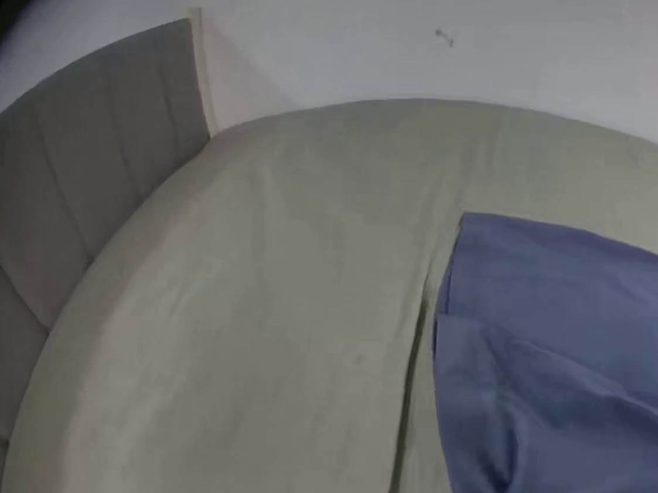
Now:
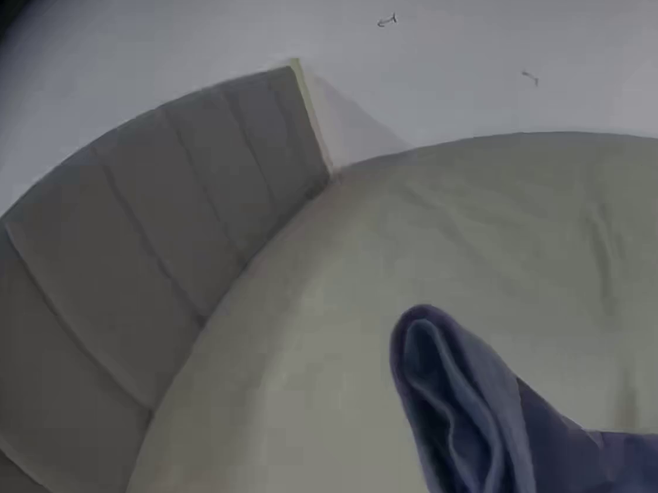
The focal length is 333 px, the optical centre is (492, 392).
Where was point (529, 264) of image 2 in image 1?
[316, 297]
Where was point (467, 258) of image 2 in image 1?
[255, 282]
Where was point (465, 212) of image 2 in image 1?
[288, 208]
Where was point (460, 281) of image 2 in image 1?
[235, 319]
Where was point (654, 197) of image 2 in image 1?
[532, 194]
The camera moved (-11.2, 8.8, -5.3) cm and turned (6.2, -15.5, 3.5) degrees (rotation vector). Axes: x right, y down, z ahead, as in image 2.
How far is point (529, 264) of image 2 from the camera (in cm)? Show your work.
In image 1: (316, 297)
Lens distortion: too large to triangulate
Depth by eye ≈ 32.1 cm
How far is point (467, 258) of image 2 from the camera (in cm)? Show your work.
In image 1: (255, 282)
Lens distortion: too large to triangulate
Depth by eye ≈ 34.1 cm
